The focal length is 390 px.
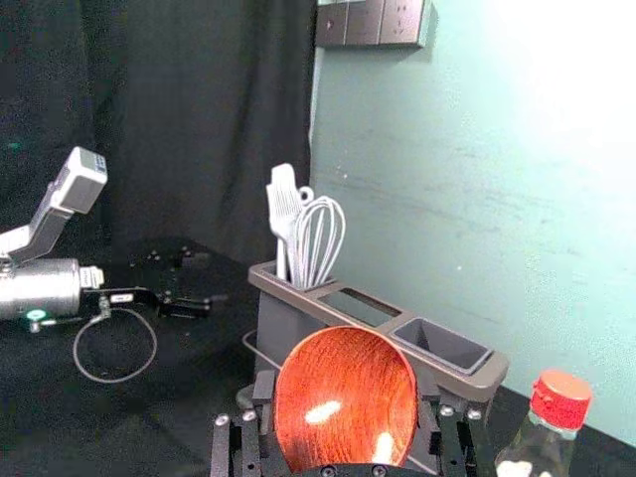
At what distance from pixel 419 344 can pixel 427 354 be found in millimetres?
55

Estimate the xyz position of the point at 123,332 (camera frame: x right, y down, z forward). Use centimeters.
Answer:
(-25.8, 12.4, 51.8)

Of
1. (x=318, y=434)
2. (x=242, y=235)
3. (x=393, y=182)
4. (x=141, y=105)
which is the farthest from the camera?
(x=242, y=235)

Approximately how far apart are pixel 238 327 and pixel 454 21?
69.6 centimetres

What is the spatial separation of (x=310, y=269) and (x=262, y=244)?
2.288 feet

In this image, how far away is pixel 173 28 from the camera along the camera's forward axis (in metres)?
0.77

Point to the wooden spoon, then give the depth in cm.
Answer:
[346,397], 16.6 cm

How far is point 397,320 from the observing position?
315 mm

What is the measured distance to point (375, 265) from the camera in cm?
97.0

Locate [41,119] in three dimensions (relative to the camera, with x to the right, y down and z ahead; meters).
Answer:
(-0.484, -0.210, 0.679)

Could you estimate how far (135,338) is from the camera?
0.51 metres

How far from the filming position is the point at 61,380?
0.42 m

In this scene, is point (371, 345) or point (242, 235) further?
point (242, 235)

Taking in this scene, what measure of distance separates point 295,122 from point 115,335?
652 mm

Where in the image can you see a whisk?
(316, 239)

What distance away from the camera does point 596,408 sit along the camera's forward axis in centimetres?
72.4

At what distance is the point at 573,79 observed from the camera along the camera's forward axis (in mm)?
656

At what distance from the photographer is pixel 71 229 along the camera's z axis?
771mm
